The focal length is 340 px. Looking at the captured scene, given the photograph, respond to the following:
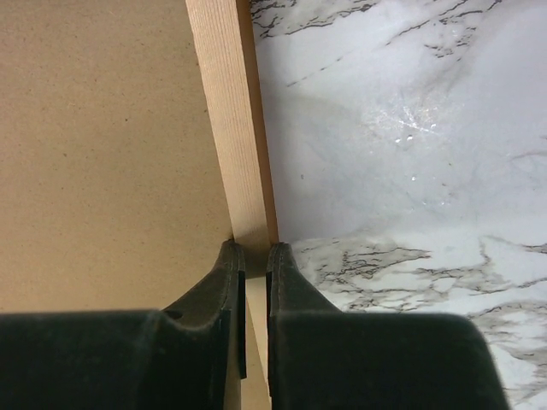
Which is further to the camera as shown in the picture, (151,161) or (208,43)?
(151,161)

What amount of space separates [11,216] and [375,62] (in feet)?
0.58

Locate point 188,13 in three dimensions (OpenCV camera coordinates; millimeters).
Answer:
(-28, -62, 106)

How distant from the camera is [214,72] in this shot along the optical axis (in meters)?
0.11

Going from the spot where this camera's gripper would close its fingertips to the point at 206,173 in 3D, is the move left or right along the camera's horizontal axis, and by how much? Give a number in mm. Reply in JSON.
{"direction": "left", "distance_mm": 22}

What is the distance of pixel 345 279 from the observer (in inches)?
6.63

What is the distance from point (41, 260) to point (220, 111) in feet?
0.44

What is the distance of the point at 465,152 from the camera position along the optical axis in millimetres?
127

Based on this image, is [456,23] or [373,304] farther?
[373,304]

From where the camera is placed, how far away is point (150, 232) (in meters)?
0.16

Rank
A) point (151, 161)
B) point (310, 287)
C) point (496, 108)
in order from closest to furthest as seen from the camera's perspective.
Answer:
point (310, 287)
point (496, 108)
point (151, 161)

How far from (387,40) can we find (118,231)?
0.458 feet

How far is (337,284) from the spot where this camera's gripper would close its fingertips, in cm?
4.7

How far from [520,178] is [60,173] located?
192 millimetres

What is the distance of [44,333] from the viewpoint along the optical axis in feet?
0.11

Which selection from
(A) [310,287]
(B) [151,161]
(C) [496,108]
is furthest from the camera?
(B) [151,161]

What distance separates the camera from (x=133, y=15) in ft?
0.37

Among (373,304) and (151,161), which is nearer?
(151,161)

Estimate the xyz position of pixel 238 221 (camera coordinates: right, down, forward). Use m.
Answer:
(-0.015, 0.006, 0.132)

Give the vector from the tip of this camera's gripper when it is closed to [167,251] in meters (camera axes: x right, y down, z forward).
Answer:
(-0.046, 0.002, 0.013)

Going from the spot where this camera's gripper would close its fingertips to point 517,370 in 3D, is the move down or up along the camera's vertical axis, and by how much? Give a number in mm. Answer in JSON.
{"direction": "down", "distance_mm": 74}

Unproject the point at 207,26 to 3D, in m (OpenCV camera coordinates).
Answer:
(-0.021, -0.056, 0.104)

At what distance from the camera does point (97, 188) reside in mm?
148

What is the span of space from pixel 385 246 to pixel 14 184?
0.564 ft

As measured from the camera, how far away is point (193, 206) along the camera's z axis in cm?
14.7

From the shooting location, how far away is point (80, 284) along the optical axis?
180mm

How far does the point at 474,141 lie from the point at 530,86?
2.4 centimetres
